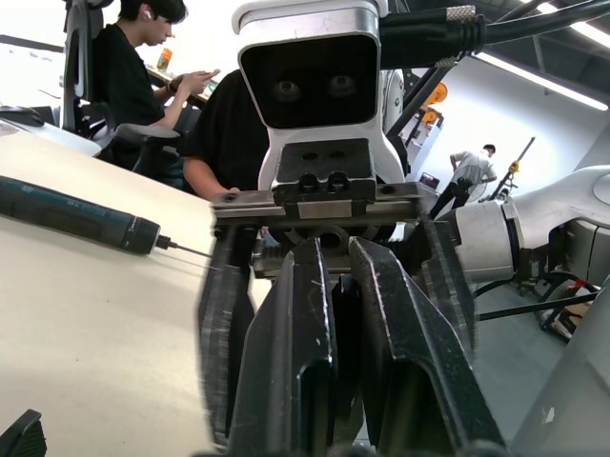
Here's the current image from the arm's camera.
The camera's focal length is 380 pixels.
[request] Checking: how far is the electric screwdriver at column 72, row 217 from the spot at column 587, row 415?
[reply] Straight line: 472 mm.
[request] Which would the camera see as farther away: the spot at column 140, row 366 or the spot at column 587, row 415?
[reply] The spot at column 140, row 366, I'd say.
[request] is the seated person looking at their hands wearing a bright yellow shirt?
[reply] no, the shirt is black
[request] Pick the nearer of the spot at column 455, row 343 and the electric screwdriver at column 72, row 217.
[reply] The closer one is the spot at column 455, row 343.
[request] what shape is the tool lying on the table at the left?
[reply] it's a long, rounded stick shape with a thin tip at one end.
[request] Quick one: depth of the spot at column 406, row 322?
[reply] The depth is 63 mm.
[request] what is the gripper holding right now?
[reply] nothing that i can see
